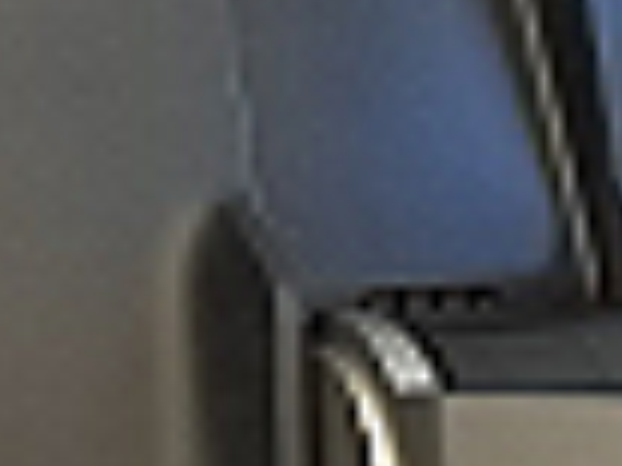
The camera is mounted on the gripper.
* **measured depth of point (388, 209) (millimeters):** 523
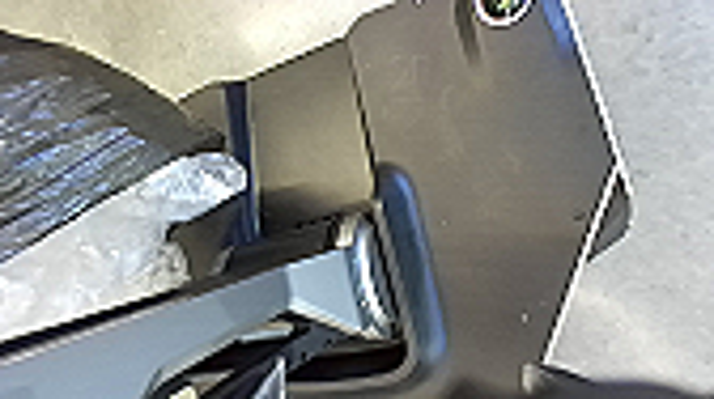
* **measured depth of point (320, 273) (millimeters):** 318
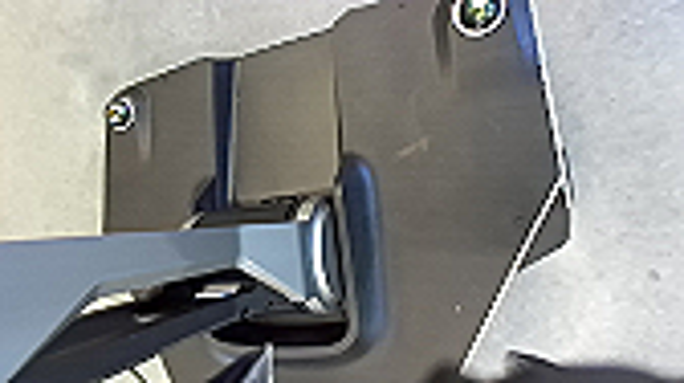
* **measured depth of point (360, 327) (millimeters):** 399
